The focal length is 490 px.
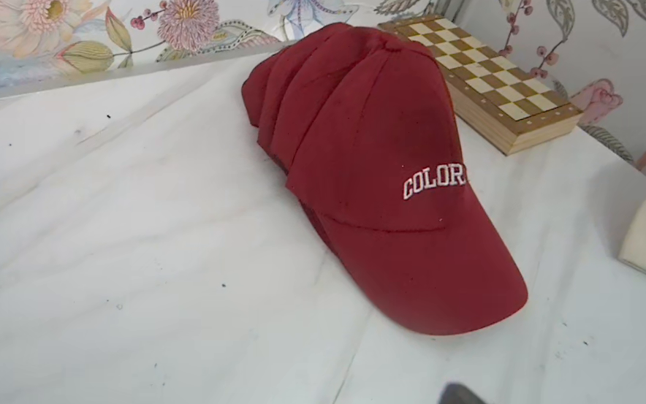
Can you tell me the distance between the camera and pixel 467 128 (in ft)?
2.147

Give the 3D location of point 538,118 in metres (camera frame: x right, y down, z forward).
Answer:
(0.237, -0.095, 0.646)

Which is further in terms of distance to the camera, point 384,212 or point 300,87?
point 300,87

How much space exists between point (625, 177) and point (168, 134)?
0.522m

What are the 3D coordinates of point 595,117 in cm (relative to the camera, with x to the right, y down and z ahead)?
(35.5, -11.5, 78.3)

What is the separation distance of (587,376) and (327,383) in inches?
8.33

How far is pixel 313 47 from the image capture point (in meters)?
0.509

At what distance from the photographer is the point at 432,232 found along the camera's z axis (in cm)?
45.6

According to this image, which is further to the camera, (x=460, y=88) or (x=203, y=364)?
(x=460, y=88)

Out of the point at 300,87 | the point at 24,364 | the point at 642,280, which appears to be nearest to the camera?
the point at 24,364

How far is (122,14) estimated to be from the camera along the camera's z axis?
0.544 m

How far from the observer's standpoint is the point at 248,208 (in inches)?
18.48

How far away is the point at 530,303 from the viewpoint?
50.1cm

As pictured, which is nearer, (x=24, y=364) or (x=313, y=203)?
(x=24, y=364)

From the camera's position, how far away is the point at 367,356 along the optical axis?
0.413 metres

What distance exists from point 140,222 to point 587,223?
0.453m

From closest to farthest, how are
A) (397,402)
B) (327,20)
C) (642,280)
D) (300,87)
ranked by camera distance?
(397,402) < (300,87) < (642,280) < (327,20)

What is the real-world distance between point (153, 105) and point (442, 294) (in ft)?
1.103

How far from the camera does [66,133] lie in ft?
1.516

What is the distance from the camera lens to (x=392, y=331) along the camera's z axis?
0.434 metres

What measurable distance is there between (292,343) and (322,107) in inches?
7.44

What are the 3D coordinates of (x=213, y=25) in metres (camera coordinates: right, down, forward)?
(-0.148, -0.226, 0.638)

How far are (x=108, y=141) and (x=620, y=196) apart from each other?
55.7 cm
